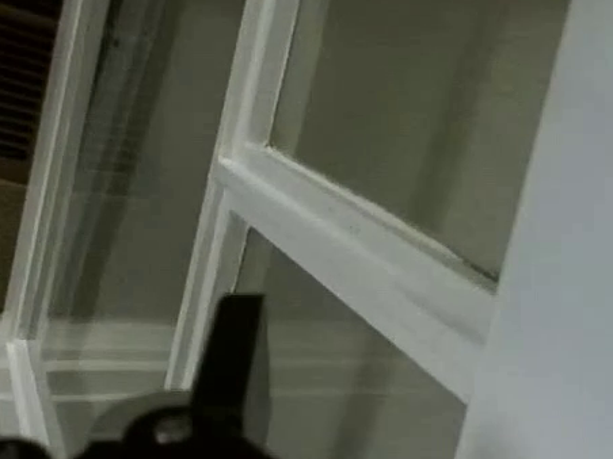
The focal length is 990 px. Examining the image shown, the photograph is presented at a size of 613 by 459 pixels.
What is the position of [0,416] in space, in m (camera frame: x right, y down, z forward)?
(-0.291, 0.178, 0.971)

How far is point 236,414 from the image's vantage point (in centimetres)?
12.6

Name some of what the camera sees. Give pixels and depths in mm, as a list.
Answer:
- floor vent (3, 8): 1021 mm

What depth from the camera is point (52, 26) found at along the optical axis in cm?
104.1

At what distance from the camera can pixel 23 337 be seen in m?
0.985

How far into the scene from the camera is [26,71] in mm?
1044

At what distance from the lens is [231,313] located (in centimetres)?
14.8

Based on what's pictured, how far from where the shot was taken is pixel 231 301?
0.490ft

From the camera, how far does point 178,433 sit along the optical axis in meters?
0.115

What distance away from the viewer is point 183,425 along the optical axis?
0.117 m
